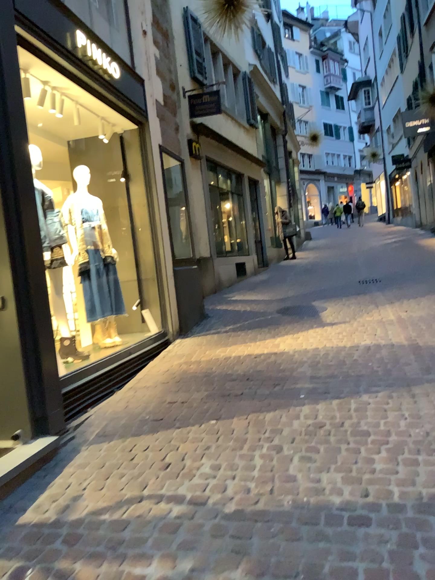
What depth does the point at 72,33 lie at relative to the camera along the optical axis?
13.2 feet

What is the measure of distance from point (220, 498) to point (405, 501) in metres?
0.84

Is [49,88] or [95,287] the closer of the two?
[49,88]

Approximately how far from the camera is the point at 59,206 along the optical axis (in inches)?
168

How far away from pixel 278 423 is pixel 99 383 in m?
1.67

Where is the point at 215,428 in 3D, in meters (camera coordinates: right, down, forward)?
(-0.01, 0.94, 3.12)

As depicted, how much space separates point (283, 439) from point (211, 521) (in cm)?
86

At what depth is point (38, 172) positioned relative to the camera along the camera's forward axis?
3.95 m

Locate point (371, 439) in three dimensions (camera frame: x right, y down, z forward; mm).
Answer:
(874, 878, 2709)

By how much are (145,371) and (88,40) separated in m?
3.06

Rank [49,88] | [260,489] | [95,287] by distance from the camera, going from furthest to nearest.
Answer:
[95,287] > [49,88] > [260,489]

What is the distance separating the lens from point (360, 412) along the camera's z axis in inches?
122

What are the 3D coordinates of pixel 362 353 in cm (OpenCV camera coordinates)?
(132, 63, 434)

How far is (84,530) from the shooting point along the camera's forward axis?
2156 mm

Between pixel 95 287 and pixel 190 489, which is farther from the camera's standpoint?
pixel 95 287

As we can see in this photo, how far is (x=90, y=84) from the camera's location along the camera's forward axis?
4.52m

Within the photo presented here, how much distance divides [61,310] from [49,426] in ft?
3.06

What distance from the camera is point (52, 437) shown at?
3096mm

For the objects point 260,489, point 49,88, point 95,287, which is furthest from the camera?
point 95,287

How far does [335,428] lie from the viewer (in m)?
2.91

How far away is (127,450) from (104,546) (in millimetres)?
915

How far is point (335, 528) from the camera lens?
77.9 inches
